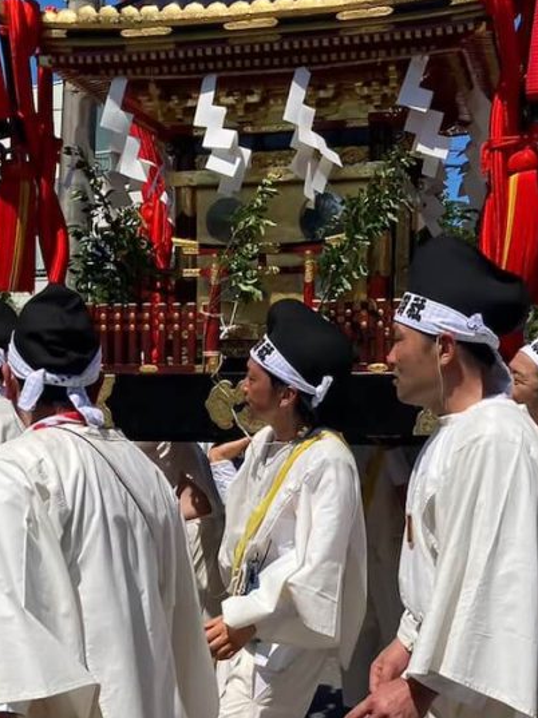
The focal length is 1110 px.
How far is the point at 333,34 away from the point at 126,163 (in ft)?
3.75

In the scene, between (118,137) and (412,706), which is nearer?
(412,706)

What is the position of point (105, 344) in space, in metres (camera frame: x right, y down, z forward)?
(-0.71, -0.06, 4.80)

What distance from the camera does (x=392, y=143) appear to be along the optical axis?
5447mm

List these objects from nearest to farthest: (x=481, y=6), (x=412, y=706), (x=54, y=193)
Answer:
(x=412, y=706), (x=481, y=6), (x=54, y=193)

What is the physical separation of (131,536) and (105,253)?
129 inches

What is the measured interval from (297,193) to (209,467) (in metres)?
1.39

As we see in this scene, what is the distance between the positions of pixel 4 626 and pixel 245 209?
3.25m

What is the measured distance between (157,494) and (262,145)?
344 cm

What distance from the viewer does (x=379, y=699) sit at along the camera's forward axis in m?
2.01

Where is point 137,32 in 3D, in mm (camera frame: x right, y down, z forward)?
(-571, -1406, 4902)

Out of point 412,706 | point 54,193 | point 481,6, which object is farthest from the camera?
point 54,193

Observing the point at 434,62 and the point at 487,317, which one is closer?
the point at 487,317

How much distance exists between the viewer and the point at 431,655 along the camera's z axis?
2.01 meters

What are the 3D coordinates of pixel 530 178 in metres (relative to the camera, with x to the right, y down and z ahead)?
(1.03, -0.70, 4.43)

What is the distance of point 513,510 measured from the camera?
2.06 meters

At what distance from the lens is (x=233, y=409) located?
4.43m

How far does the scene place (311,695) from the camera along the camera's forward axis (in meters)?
3.15

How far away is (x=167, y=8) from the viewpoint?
16.1 feet

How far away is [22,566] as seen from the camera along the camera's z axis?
199 centimetres

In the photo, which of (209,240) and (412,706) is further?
(209,240)

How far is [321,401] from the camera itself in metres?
3.32

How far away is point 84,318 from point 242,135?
11.1 ft
